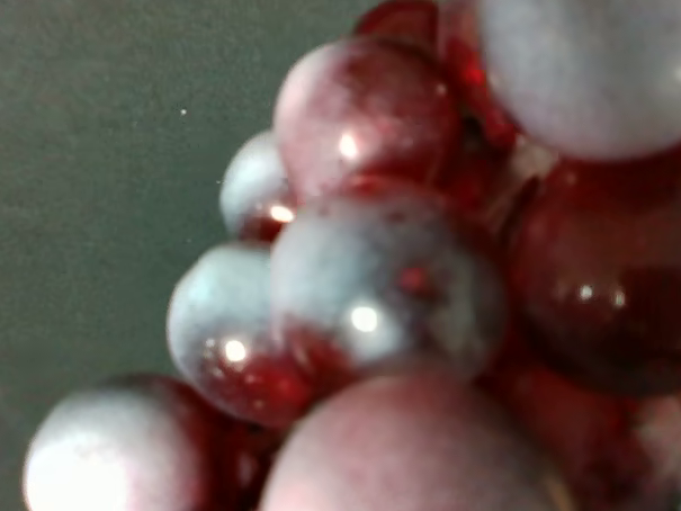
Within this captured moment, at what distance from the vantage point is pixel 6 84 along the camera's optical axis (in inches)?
7.13

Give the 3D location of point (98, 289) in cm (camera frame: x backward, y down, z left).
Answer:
(-20.4, 1.0, 7.2)

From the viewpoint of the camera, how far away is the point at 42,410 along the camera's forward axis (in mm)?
219

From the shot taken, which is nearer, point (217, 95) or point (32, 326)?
point (217, 95)

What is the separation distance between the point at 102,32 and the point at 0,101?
3.4 centimetres

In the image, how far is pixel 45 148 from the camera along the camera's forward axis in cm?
18.8

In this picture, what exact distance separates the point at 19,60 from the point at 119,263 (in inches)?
2.38

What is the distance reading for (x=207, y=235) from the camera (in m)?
0.198

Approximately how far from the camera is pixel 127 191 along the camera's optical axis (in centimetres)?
19.3

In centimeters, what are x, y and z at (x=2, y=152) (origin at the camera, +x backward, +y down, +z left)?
(-18.8, -2.8, 9.2)

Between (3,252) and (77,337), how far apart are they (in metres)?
0.033

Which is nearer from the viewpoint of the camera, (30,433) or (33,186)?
(33,186)

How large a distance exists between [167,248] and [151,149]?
29mm

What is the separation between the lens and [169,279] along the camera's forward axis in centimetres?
20.3

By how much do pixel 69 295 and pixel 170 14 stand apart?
0.087 metres

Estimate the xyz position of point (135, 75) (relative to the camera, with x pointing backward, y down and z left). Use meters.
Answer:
(-0.181, -0.047, 0.054)

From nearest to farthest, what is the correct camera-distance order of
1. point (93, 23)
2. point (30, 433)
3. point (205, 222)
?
point (93, 23) → point (205, 222) → point (30, 433)

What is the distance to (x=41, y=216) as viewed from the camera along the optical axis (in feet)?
0.639

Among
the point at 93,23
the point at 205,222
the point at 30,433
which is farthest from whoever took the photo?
the point at 30,433

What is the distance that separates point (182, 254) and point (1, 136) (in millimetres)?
57

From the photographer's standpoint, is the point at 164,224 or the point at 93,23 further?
the point at 164,224

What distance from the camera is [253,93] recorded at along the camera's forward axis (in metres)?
0.183

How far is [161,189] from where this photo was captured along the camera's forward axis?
0.632ft
